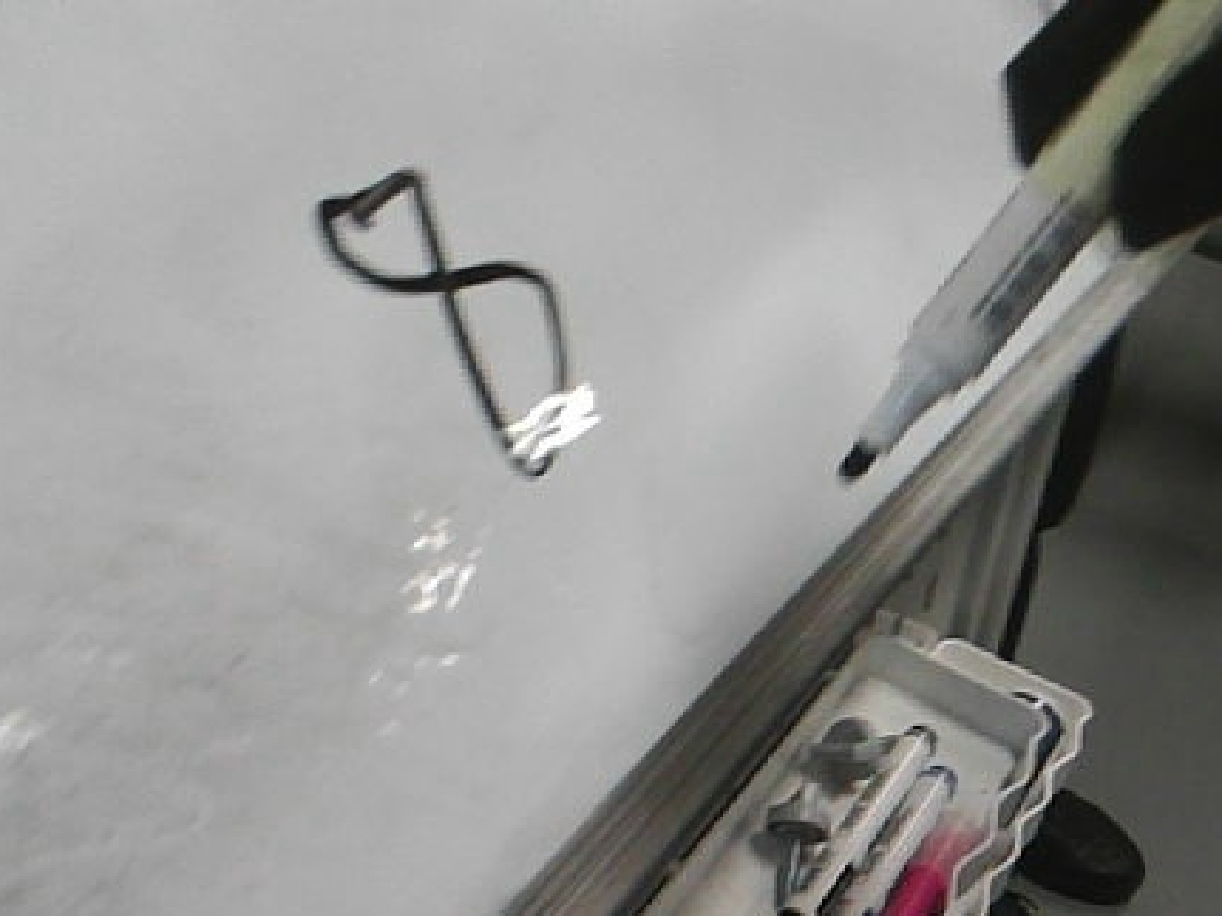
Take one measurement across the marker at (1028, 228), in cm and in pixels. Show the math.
Physical size ≈ 1.4 cm
Endpoints: (1001, 208), (1070, 259)
Size in the image = √((1070 - 1001)² + (259 - 208)²) = 86 px
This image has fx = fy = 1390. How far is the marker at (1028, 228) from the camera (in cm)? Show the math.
Distance = focal length · physical size / size in the image = 1390 · 1.4 / 86 = 22.6 cm
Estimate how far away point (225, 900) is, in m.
0.237
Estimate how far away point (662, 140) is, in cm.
36.6
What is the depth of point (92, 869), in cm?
22.3
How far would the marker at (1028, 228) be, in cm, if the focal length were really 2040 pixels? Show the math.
Distance = focal length · physical size / size in the image = 2040 · 1.4 / 86 = 33.2 cm
